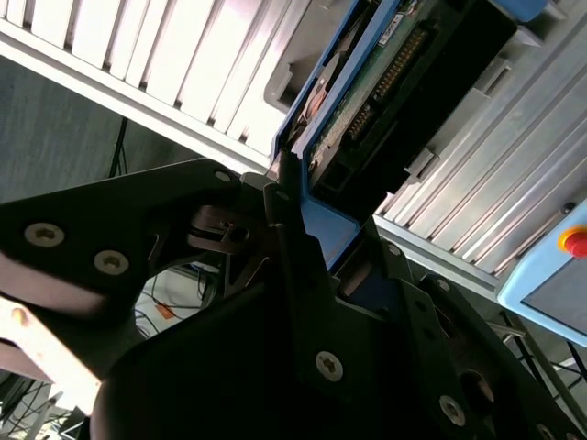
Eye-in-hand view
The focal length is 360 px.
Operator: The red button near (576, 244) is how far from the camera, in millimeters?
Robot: 418 mm
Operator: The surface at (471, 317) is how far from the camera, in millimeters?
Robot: 112 mm
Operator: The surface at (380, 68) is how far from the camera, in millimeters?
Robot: 120 mm
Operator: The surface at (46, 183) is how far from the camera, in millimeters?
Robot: 1367 mm
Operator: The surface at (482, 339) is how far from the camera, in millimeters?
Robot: 106 mm
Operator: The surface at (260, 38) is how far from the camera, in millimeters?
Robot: 362 mm
